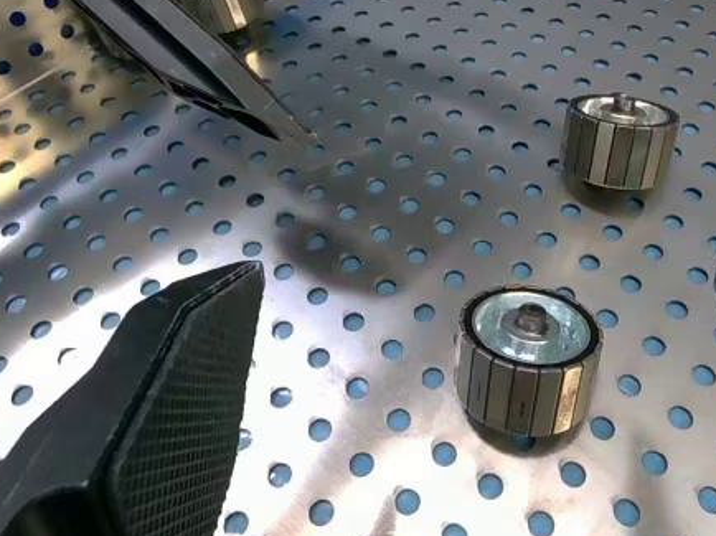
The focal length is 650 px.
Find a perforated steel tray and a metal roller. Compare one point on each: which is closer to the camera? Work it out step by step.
Perforated steel tray: pixel (65, 190), depth ≈ 23.5 cm
Metal roller: pixel (617, 141), depth ≈ 19.8 cm
Depths: 19.8 < 23.5
Answer: metal roller
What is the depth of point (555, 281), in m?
0.199
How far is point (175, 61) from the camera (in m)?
0.155
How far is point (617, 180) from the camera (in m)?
0.205
